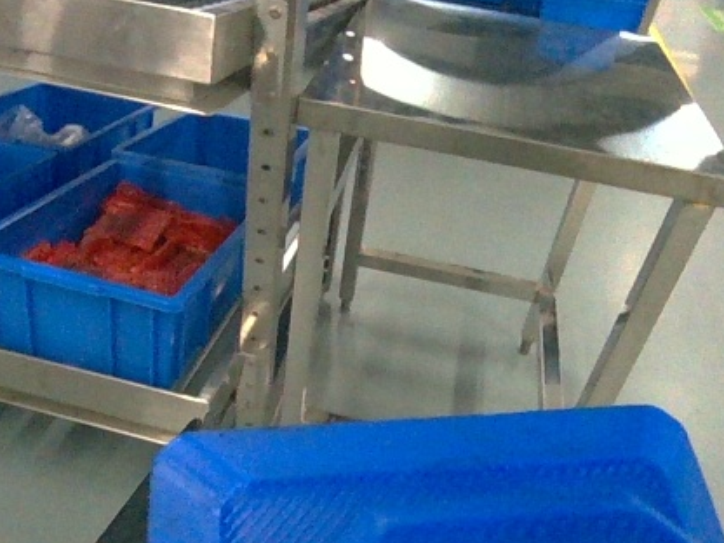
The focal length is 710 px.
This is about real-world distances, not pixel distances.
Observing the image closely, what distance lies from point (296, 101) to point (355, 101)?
0.076m

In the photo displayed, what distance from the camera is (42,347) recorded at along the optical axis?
40.93 inches

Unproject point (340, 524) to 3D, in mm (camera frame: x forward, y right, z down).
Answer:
(69, -2, 25)

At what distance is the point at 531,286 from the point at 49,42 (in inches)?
49.67

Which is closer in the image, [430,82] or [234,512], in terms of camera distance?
[234,512]

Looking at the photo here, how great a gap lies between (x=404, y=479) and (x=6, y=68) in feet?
2.672

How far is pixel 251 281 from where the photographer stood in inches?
40.28

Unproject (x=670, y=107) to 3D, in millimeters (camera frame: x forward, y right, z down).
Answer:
(1053, 445, -238)

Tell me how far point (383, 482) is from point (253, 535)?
0.014 m

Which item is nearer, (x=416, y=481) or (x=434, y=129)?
(x=416, y=481)

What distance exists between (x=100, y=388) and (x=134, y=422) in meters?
0.073

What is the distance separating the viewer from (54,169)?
1.369m

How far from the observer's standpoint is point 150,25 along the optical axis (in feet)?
2.310

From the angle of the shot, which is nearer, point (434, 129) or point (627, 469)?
point (627, 469)

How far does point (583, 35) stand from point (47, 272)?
40.17 inches

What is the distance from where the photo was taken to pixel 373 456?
0.075 m

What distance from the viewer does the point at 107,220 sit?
130.5 centimetres

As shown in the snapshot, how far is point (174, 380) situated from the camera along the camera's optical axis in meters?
1.037

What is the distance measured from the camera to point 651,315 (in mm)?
982

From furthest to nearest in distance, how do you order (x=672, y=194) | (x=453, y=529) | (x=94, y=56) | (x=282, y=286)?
(x=282, y=286) → (x=672, y=194) → (x=94, y=56) → (x=453, y=529)

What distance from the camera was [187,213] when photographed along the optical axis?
1310 mm

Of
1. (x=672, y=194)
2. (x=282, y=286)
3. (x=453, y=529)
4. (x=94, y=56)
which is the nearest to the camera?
(x=453, y=529)

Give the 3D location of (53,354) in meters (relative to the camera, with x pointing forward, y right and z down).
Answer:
(1.041, -0.473, 0.127)
